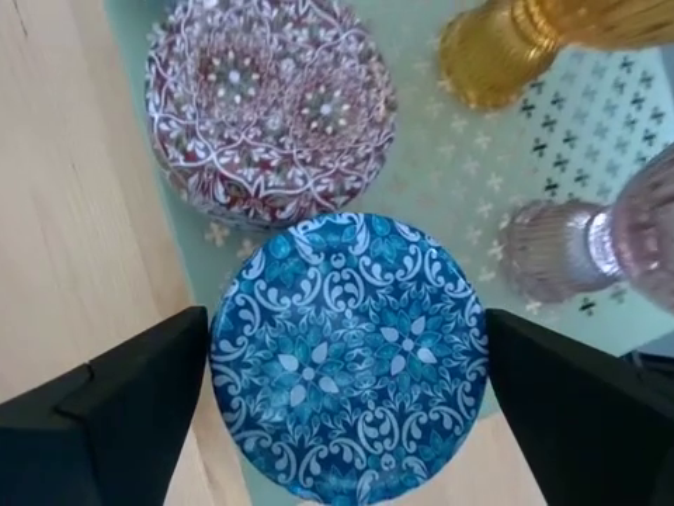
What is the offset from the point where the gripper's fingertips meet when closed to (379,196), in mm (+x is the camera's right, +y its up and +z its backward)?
(10, 37, -38)

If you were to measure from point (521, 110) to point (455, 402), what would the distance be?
12.2 cm

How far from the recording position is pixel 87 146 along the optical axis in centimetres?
24.3

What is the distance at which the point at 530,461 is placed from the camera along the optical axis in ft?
0.29

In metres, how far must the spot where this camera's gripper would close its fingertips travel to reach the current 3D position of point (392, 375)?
0.02

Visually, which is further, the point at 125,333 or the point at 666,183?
the point at 125,333

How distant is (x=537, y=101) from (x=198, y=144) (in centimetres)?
13.6

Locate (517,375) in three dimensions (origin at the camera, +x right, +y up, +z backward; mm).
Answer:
(36, -24, -92)

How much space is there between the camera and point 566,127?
17.7 cm

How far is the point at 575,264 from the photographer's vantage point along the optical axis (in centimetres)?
14.9

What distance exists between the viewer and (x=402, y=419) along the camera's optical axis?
94mm

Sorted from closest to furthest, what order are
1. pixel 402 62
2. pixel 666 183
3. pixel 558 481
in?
pixel 558 481 → pixel 666 183 → pixel 402 62

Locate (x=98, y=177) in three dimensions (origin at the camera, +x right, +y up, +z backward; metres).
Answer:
(-0.132, 0.042, -0.243)

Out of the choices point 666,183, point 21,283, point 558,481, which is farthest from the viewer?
point 21,283

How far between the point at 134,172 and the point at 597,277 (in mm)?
227

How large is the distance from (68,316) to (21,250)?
4.2cm

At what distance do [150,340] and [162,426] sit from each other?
0.051 feet

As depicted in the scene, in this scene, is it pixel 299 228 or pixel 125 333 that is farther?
pixel 125 333

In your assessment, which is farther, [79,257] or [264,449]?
[79,257]

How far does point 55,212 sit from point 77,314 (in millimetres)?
56

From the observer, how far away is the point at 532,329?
9.4cm

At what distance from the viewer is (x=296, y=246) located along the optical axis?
9.4cm

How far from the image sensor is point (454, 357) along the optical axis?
0.10m

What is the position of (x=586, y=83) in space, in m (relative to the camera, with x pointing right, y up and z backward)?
(0.098, 0.066, -0.184)

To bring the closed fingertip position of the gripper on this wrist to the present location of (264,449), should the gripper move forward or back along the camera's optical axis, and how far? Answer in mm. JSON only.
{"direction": "back", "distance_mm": 20}

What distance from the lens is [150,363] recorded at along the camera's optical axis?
74mm

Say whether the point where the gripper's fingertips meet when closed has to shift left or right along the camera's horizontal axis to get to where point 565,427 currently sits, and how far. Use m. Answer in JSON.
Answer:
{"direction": "right", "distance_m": 0.035}
